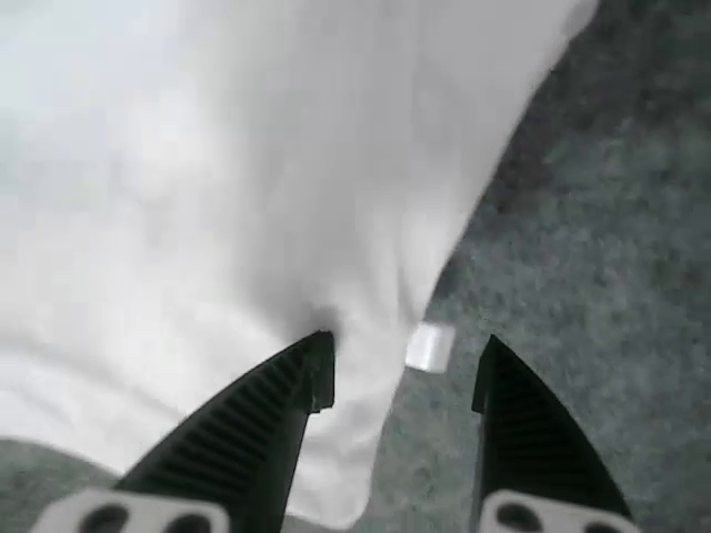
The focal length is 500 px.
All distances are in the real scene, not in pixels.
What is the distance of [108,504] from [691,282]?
0.16 metres

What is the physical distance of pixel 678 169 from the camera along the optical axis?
135 mm

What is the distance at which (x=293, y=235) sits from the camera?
0.461 ft

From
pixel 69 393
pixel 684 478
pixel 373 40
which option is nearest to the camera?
pixel 373 40

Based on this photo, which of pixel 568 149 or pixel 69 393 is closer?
pixel 568 149

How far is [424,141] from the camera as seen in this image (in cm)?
12.9

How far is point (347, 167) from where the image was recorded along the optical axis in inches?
5.17

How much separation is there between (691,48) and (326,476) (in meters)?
0.18

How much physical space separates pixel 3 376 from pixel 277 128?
0.12 meters

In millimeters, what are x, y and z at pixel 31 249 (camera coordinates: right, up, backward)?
(-94, 5, -141)

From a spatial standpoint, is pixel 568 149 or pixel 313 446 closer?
pixel 568 149

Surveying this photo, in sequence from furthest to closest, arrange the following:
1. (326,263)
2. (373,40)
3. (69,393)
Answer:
1. (69,393)
2. (326,263)
3. (373,40)

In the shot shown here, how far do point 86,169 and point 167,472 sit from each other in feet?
0.28

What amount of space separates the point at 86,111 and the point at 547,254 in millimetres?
129

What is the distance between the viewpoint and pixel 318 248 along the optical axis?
5.56 inches

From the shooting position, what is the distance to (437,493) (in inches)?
7.70

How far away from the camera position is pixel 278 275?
14.6 cm

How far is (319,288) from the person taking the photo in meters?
0.15

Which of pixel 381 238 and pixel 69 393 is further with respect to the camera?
pixel 69 393

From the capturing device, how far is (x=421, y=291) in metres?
0.14

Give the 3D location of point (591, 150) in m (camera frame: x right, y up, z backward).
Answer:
(0.059, 0.031, -0.132)

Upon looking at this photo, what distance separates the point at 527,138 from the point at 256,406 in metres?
0.09

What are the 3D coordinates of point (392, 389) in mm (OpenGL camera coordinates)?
(9, -41, -169)
